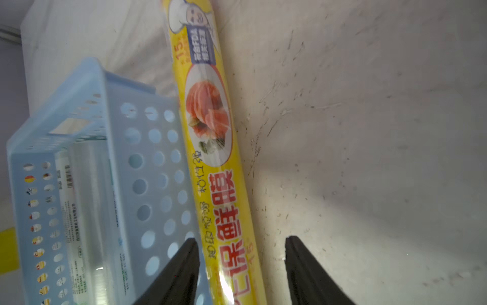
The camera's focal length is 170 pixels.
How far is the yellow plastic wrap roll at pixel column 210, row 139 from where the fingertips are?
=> Around 6 centimetres.
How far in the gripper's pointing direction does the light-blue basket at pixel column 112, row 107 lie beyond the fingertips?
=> Around 3 centimetres.
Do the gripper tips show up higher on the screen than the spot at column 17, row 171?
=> No.
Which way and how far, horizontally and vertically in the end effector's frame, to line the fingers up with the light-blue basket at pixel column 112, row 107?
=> Left: 7 centimetres, up: 7 centimetres.
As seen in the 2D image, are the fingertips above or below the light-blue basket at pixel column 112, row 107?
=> Below.
